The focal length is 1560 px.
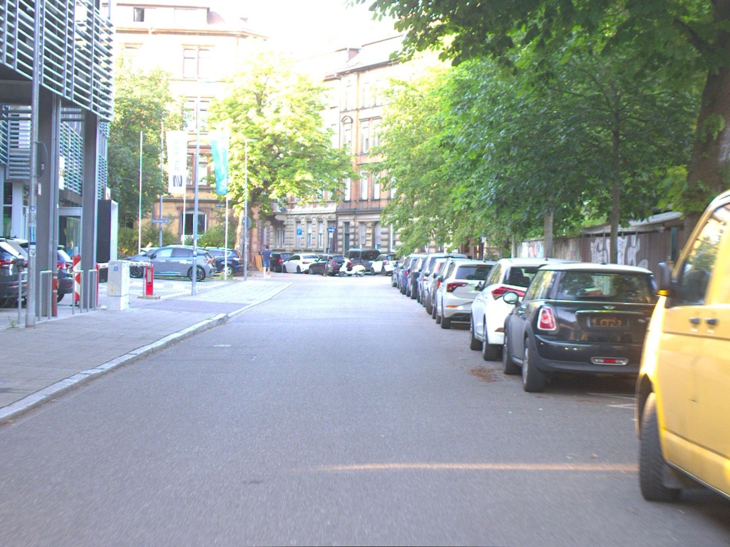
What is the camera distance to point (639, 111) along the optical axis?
3212cm

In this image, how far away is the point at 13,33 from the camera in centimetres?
2518

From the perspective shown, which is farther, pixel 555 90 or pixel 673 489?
pixel 555 90

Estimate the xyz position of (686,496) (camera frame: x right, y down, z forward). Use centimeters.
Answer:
(192, 132, 935)

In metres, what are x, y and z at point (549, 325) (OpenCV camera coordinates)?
(1.92, 0.53, 16.23)

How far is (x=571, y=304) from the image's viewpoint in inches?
656

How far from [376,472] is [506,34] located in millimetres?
17908

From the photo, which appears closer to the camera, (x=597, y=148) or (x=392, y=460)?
(x=392, y=460)

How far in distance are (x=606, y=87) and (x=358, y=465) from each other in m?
22.1

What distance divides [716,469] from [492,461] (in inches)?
125

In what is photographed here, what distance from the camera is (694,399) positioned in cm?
855

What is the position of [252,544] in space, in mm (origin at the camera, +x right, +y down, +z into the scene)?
(-576, 1382, 8017)

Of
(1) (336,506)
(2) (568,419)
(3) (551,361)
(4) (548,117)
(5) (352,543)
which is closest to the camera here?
(5) (352,543)

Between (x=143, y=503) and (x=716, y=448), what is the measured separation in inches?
131

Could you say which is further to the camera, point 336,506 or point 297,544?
point 336,506

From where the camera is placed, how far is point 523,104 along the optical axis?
112 feet

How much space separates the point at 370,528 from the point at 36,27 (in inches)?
831

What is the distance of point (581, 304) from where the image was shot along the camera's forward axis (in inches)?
654

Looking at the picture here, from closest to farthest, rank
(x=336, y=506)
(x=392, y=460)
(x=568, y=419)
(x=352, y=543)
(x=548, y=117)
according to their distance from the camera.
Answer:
(x=352, y=543) < (x=336, y=506) < (x=392, y=460) < (x=568, y=419) < (x=548, y=117)

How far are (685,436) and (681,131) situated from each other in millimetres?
23186

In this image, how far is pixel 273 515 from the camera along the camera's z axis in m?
8.88

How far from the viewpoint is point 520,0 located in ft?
76.6

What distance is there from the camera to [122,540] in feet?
26.5
